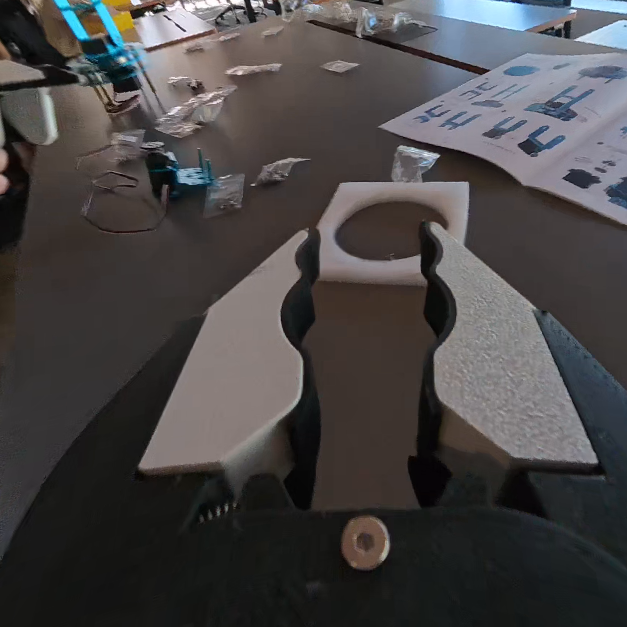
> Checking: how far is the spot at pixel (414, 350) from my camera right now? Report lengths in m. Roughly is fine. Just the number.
0.24
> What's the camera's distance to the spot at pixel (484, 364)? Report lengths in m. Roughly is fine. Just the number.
0.08
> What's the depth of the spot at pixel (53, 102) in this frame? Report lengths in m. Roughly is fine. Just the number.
0.81
